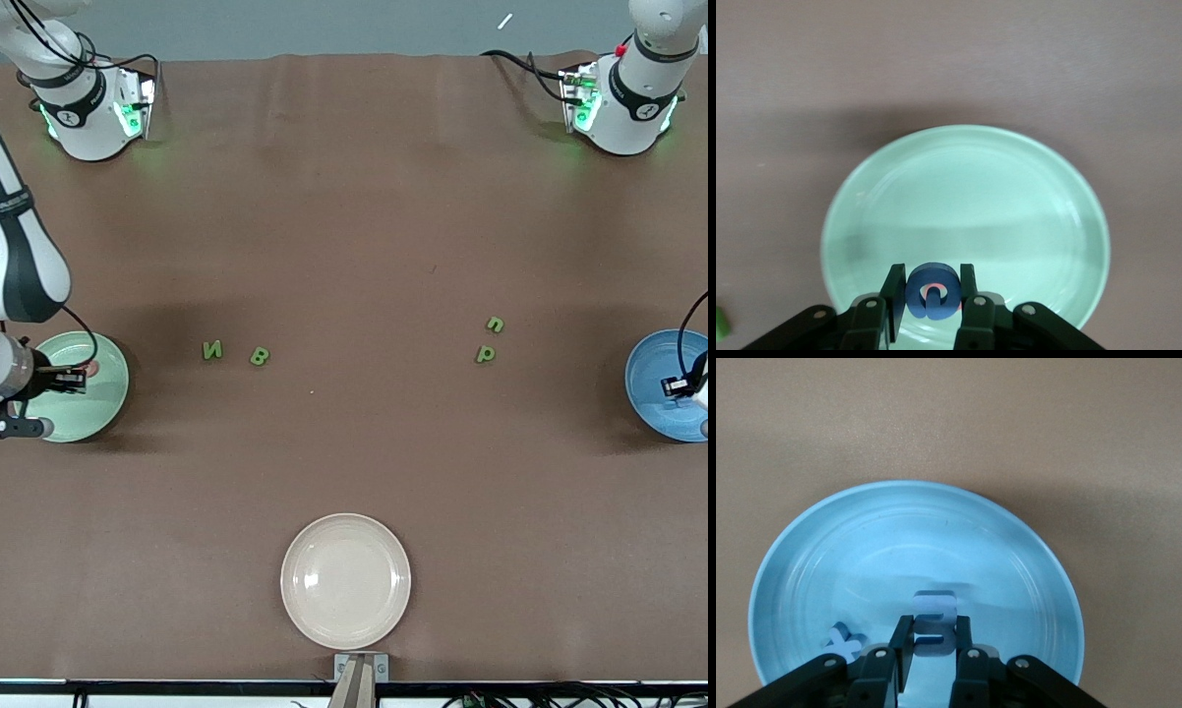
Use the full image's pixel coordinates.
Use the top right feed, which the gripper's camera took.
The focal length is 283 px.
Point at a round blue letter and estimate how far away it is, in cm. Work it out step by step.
Position in the image: (916, 295)
Opposite edges: (933, 262), (933, 319)
Apparent size = 319 - 262 = 57 px
Actual size ~ 2.8 cm
Depth = focal length * actual size / apparent size = 283 * 2.8 / 57 = 13.9 cm
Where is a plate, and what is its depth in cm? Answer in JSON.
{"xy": [971, 190], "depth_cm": 20.4}
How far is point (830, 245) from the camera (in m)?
0.196
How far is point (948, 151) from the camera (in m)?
0.195
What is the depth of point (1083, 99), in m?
0.189
